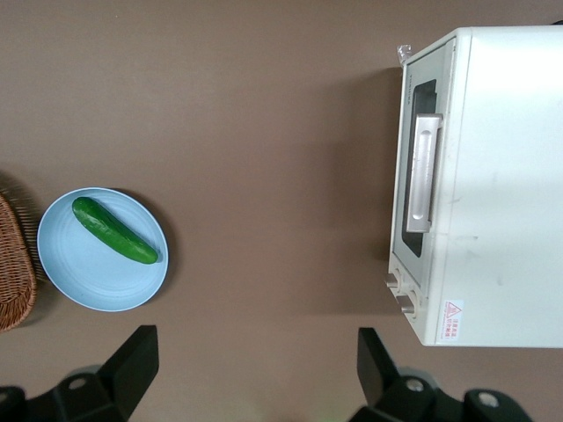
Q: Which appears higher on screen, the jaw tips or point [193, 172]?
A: Point [193, 172] is higher in the photo.
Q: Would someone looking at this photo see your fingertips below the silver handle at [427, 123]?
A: Yes.
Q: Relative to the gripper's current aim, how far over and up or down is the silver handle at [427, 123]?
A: It needs 6.4 in to the right and 4.7 in up.
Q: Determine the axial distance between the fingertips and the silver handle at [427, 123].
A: It's 9.0 in.
